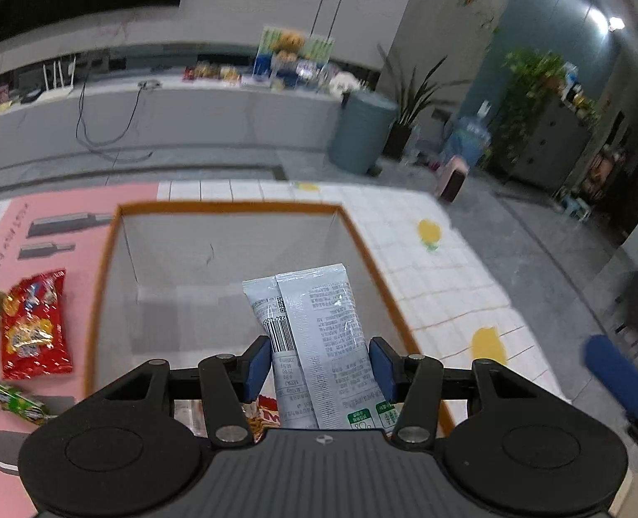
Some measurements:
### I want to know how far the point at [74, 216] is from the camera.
It's about 32.8 cm away.

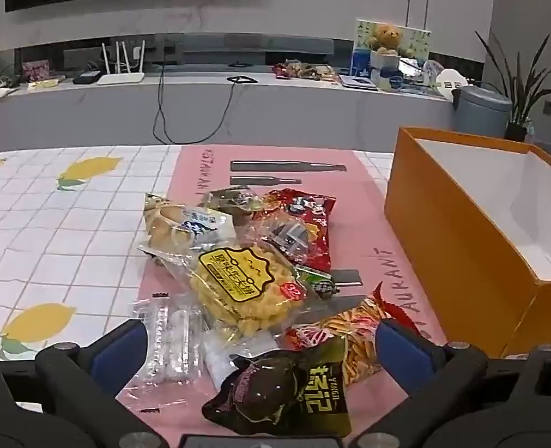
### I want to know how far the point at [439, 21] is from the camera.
It's about 169.0 cm away.

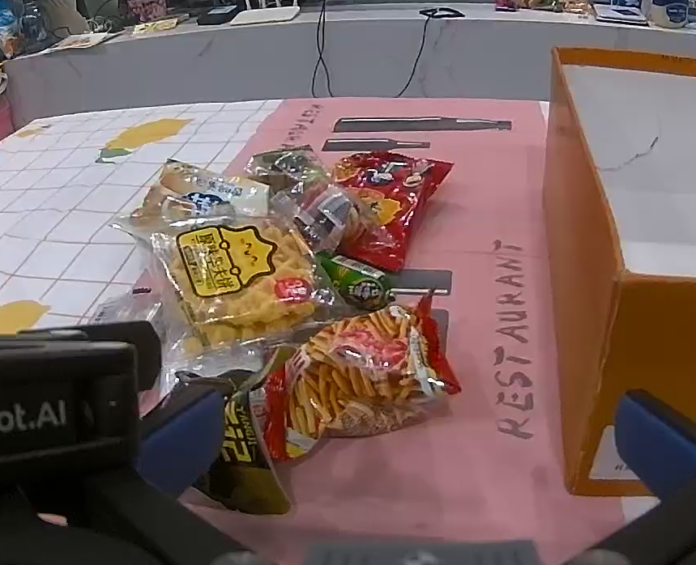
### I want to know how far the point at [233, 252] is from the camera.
It's about 34.4 cm away.

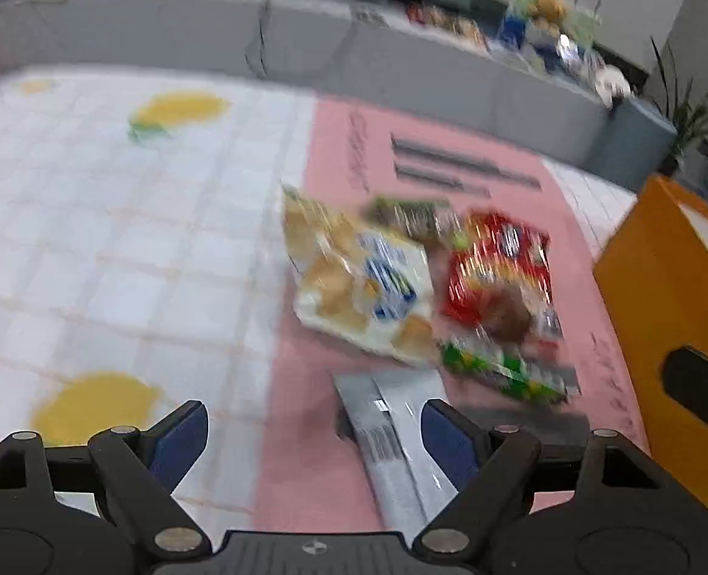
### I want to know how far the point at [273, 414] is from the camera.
It's about 22.1 cm away.

